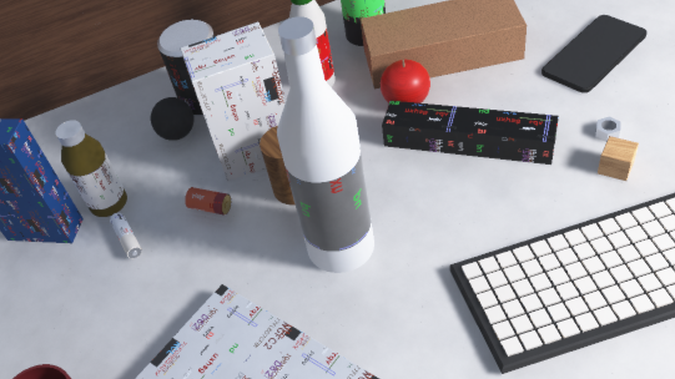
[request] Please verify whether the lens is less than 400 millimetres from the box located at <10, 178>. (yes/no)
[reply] No
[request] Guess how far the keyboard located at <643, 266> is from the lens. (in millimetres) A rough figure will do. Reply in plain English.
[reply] The depth is 772 millimetres.
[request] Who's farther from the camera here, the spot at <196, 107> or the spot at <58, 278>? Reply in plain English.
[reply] That would be the spot at <196, 107>.
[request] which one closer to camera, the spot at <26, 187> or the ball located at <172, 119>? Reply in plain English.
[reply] The nearer one is the spot at <26, 187>.
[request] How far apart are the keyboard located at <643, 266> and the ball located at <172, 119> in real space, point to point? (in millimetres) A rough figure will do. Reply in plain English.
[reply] approx 576 millimetres
